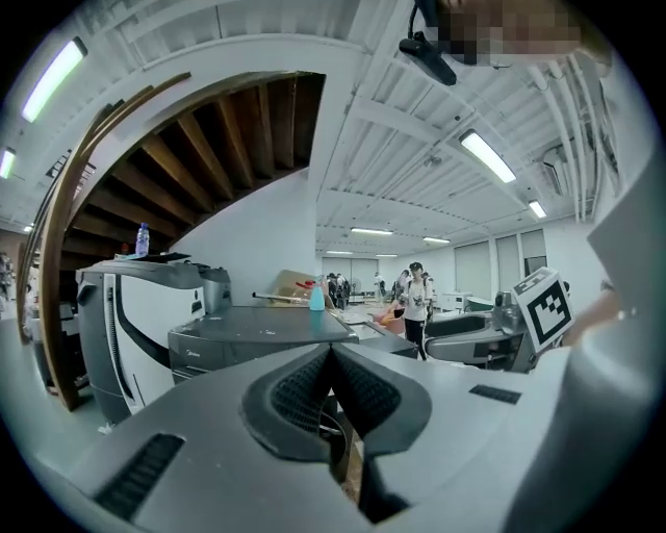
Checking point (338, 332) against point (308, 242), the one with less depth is point (338, 332).
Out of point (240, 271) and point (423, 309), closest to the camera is point (240, 271).
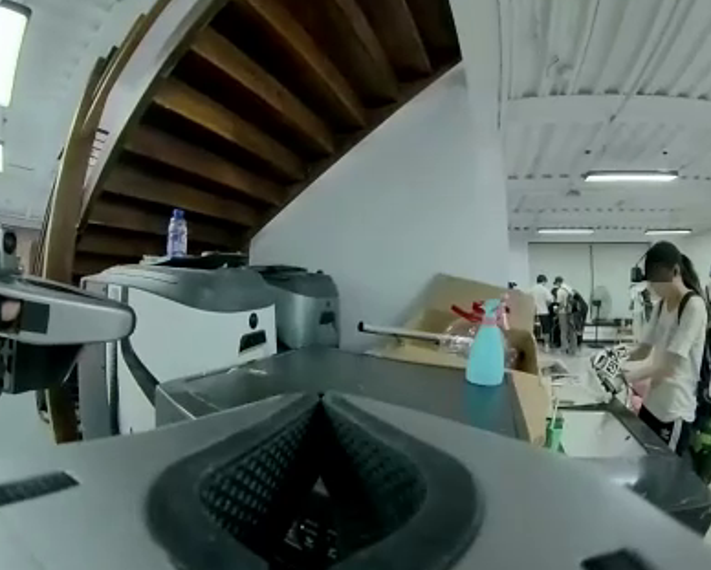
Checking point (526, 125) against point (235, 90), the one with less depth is point (235, 90).
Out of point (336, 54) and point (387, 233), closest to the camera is point (336, 54).
